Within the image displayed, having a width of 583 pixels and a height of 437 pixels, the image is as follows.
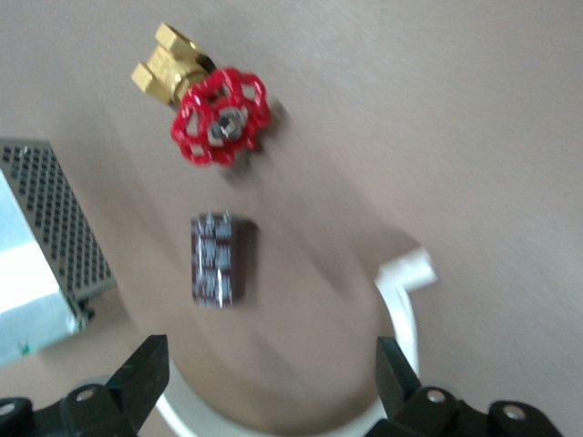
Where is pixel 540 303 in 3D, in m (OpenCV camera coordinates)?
(0.119, 0.039, 0.169)

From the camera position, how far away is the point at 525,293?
0.558ft

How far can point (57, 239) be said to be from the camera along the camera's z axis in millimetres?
213

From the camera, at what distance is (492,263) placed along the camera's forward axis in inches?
6.76

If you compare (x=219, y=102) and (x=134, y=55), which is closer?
(x=219, y=102)

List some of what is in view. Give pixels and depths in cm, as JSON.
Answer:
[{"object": "dark cylindrical capacitor", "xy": [218, 259], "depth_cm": 18.3}]

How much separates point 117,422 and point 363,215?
0.452ft

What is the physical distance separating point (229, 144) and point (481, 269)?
140 mm

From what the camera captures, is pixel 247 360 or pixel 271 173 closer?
pixel 271 173

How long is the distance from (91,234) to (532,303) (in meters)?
0.263

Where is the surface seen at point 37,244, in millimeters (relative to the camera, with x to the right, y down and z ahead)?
(-147, 13, 200)

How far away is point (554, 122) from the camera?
15.6 centimetres

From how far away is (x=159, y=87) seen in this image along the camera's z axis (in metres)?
0.181

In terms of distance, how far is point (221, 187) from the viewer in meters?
0.204

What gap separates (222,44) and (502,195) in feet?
0.534

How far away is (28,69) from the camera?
228mm

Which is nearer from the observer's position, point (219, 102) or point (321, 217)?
point (219, 102)

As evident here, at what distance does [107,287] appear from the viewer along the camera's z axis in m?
0.233
